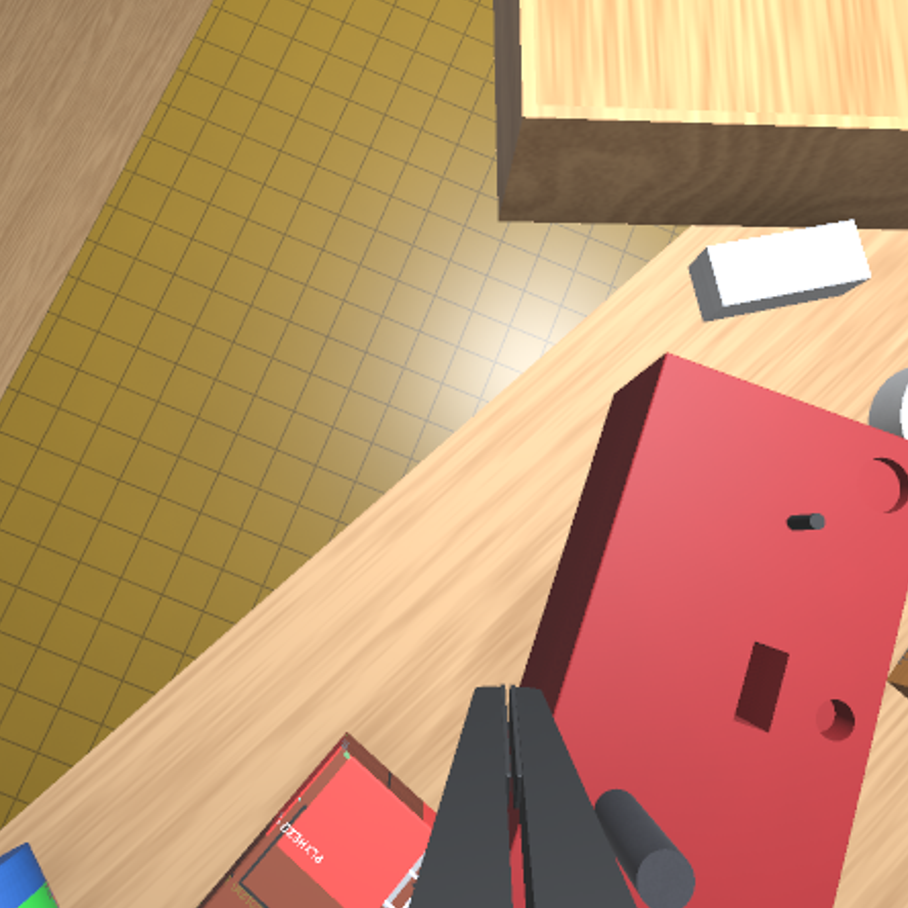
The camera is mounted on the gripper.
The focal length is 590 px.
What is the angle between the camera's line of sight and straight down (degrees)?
~9°
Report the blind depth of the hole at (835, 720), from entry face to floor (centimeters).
~1 cm
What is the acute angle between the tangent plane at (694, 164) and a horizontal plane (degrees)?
~90°
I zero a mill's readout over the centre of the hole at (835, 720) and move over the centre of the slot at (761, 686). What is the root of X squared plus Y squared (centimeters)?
~3 cm
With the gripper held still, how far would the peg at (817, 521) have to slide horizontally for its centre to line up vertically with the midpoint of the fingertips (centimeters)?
~12 cm
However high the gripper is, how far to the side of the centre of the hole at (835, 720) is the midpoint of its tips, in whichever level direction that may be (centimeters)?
~12 cm
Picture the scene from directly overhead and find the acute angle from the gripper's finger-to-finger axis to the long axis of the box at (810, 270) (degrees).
~14°
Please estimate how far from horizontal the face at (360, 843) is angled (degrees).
~0°
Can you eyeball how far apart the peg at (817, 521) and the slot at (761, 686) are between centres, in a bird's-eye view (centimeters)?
~6 cm
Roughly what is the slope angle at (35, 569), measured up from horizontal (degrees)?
~0°
